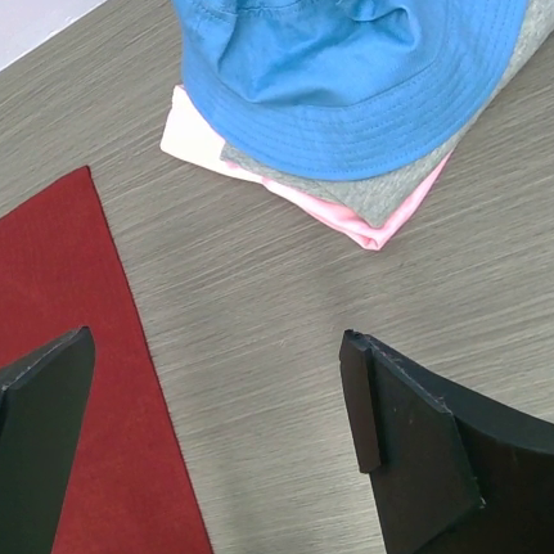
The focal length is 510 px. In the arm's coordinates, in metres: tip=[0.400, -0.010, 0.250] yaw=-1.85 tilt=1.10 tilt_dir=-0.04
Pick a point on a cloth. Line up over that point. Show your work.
Cloth: at (192, 142)
Where the gripper would land: (358, 360)
Gap right in the image ≈ -0.125 m
Gap up in the image ≈ 0.178 m
Image right, in the arm's axes = (cos(yaw), sin(yaw)) = (cos(-1.85), sin(-1.85)) = (-0.276, -0.961)
Image up, in the arm's axes = (-sin(yaw), cos(yaw)) = (0.961, -0.276)
Move = gap right × image right + gap up × image up = -0.125 × (-0.276, -0.961) + 0.178 × (0.961, -0.276) = (0.206, 0.071) m
New position = tip + move = (0.400, -0.010) + (0.206, 0.071) = (0.606, 0.061) m
Distance to move = √(0.206² + 0.071²) = 0.218 m
Lined up before the move (within 0.02 m)? 0.218 ≥ 0.02, so no
